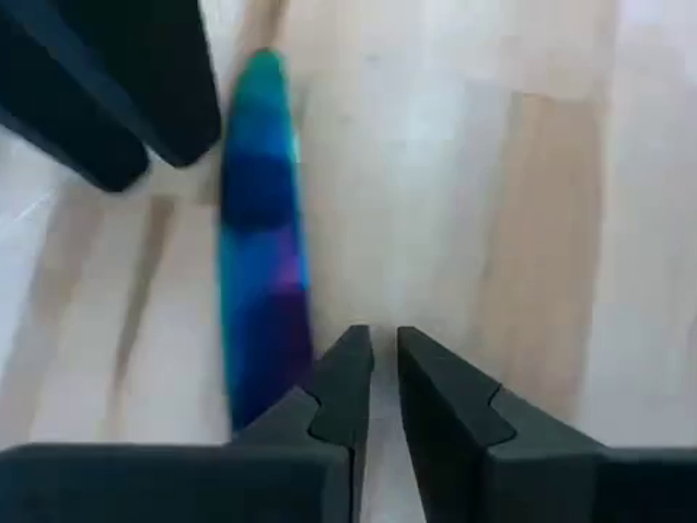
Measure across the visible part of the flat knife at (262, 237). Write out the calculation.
Real size ~ 2.2 cm
Edges: (218, 241), (302, 235)
Apparent size = sqrt((302 - 218)**2 + (241 - 235)**2) = 84 px
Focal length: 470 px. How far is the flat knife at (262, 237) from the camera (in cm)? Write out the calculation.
Distance = focal length * real size / apparent size = 470 * 2.2 / 84 = 12.3 cm
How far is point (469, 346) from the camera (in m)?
0.126
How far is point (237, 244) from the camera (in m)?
0.122
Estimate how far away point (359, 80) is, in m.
0.136
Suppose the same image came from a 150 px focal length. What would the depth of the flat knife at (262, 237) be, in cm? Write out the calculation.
Distance = focal length * real size / apparent size = 150 * 2.2 / 84 = 3.9 cm
